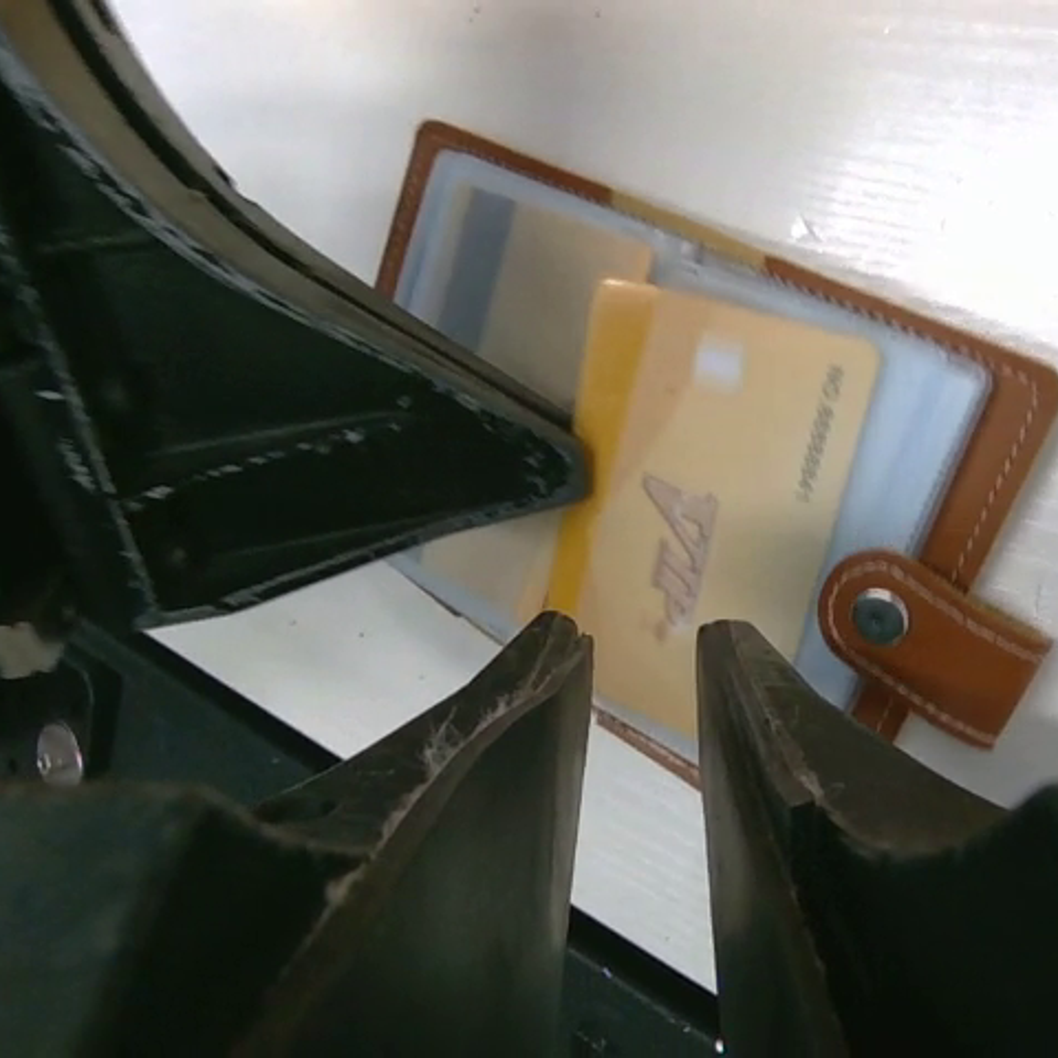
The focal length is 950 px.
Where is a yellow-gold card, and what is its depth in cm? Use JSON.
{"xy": [724, 391], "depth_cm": 17.5}
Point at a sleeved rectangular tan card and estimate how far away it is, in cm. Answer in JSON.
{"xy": [516, 232], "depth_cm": 21.3}
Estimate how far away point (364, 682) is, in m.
0.255
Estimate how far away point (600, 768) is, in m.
0.214
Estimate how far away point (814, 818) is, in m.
0.071
